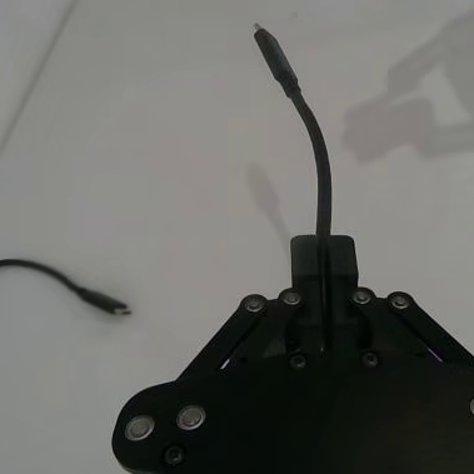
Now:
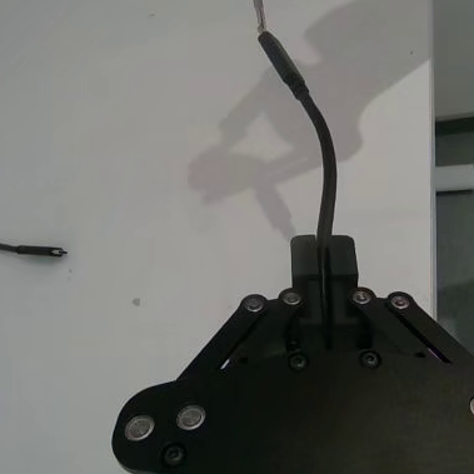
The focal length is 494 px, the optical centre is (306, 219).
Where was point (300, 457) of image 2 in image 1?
on the gripper
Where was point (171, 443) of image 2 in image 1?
on the gripper
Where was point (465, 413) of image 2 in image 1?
on the gripper
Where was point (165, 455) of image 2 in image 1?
on the gripper
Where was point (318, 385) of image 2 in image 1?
on the gripper
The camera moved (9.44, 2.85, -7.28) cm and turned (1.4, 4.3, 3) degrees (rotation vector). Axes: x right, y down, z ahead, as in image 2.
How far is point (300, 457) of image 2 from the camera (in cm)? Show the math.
Same point in image 1: it moves with the camera, so can't triangulate
Estimated depth ≈ 9.4 cm
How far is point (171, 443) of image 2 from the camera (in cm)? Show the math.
Same point in image 1: it moves with the camera, so can't triangulate
Estimated depth ≈ 10.0 cm
